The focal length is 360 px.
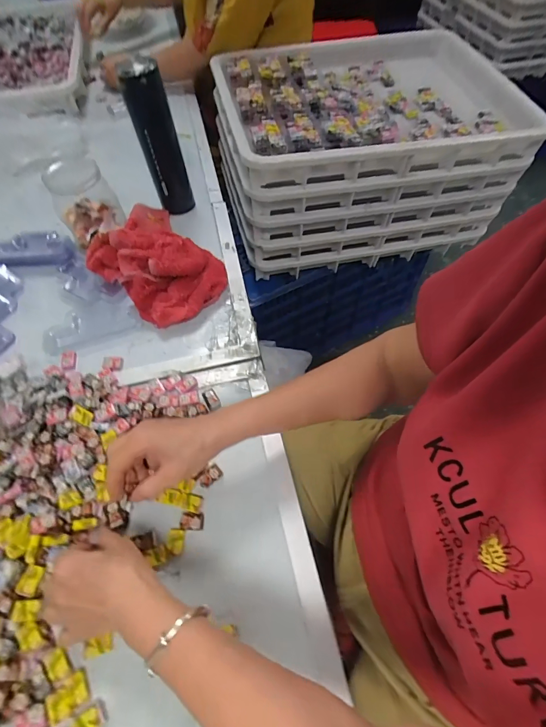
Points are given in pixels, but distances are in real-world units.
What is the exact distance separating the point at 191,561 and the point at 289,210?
2.073 feet

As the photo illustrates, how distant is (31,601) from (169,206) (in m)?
0.613

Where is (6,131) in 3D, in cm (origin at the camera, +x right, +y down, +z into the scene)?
(-52.8, -46.0, 70.6)

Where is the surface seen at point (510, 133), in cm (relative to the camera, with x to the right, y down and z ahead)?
(46.4, -45.0, 69.8)

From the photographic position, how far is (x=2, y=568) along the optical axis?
1.200 feet

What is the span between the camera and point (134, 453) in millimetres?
342

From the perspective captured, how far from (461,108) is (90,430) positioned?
0.972m

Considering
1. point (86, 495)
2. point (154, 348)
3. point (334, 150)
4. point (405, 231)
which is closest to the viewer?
point (86, 495)

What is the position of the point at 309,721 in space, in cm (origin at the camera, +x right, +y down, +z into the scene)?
(2.2, 21.7, 21.6)

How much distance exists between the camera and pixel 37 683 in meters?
0.332

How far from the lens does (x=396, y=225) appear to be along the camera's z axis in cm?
81.3

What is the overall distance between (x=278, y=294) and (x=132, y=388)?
0.479 metres

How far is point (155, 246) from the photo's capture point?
0.526 metres

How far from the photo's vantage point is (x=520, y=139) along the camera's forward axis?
0.708 meters

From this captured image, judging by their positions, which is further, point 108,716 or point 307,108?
point 307,108

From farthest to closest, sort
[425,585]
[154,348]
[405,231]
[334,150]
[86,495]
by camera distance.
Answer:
[405,231] → [334,150] → [154,348] → [86,495] → [425,585]

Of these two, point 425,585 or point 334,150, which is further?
point 334,150

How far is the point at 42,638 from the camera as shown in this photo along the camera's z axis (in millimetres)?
346

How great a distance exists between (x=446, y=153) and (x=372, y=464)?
0.632m

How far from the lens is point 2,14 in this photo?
3.343 ft

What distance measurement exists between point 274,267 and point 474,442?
0.668m

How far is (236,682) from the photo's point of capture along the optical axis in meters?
0.234
